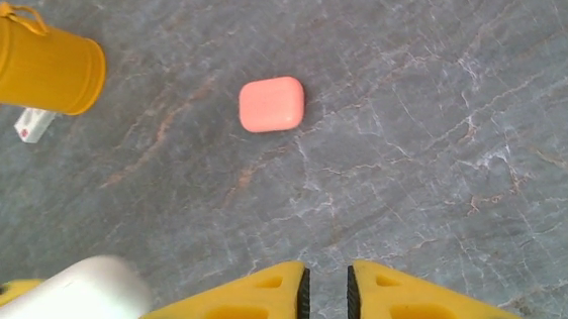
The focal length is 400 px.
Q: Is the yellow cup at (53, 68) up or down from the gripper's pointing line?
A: down
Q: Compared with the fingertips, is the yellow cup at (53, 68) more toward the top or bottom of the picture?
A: top
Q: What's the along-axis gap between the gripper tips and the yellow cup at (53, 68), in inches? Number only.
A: 12.4
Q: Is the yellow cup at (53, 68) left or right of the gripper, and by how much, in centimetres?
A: left: 27.8
